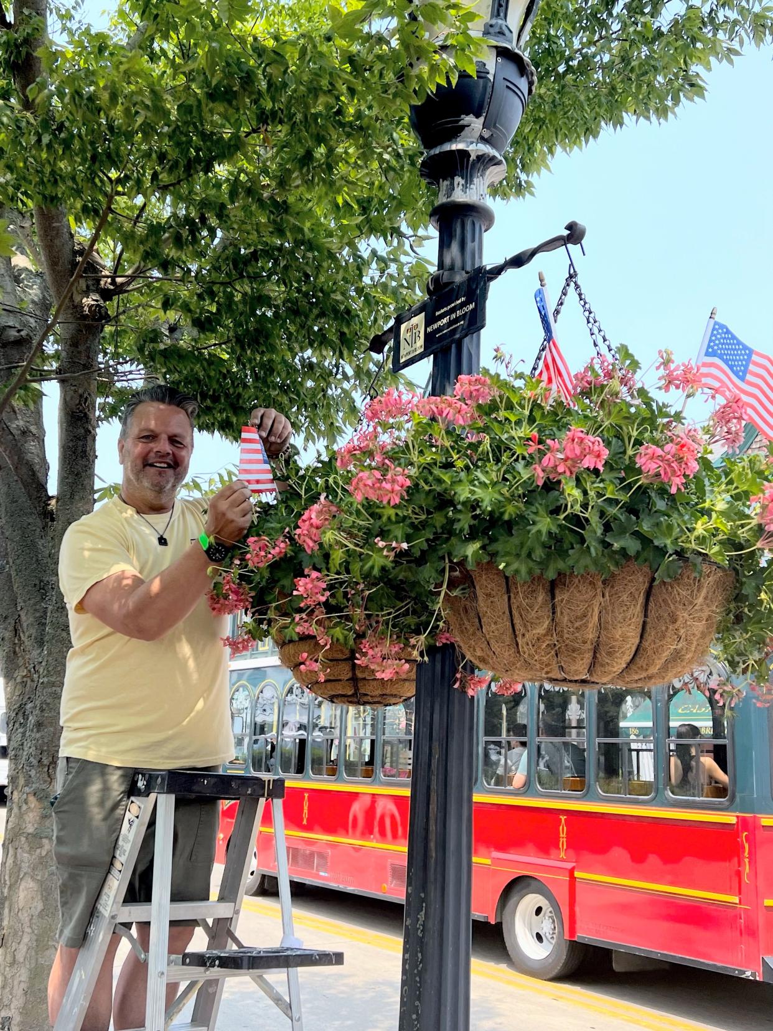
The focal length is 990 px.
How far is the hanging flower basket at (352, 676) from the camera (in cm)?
261.5
